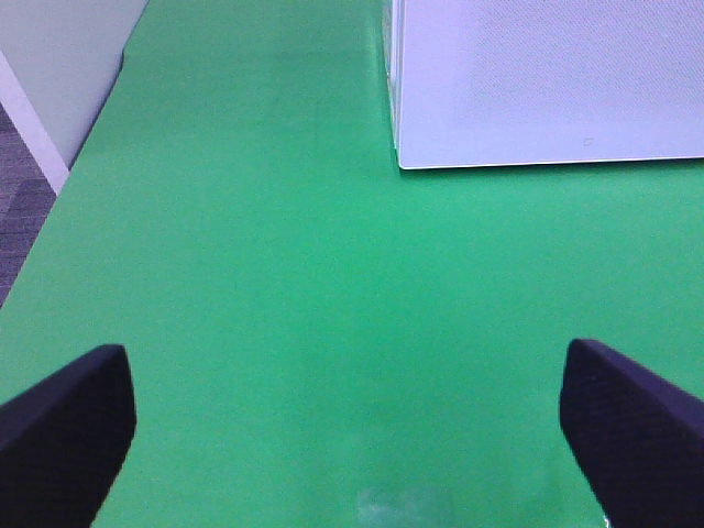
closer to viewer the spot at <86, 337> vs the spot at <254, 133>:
spot at <86, 337>
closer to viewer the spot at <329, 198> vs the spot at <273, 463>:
spot at <273, 463>
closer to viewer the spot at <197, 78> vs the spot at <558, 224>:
spot at <558, 224>
